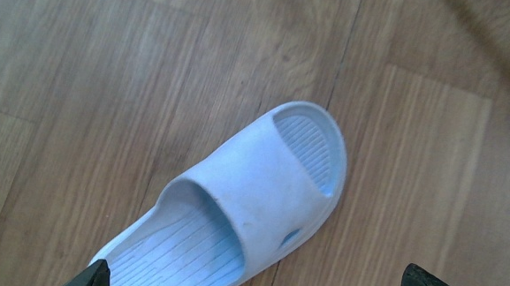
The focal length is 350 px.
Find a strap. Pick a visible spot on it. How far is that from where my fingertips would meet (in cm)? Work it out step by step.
Where the fingertips would meet: pixel (254, 273), depth ≈ 10.0 cm
Strap: pixel (245, 191), depth ≈ 23.3 cm
Ahead = object depth - fingertip depth = 23.3 - 10.0 = 13.3 cm
Right of the fingertips ≈ 0.4 cm
Down from the fingertips ≈ -2.4 cm
Total distance = √(ahead² + right² + down²) = √(13.3² + 0.4² + (-2.4)²) = 13.5 cm
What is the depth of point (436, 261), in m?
0.30
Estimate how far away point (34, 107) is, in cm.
29.3
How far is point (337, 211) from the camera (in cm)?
29.5
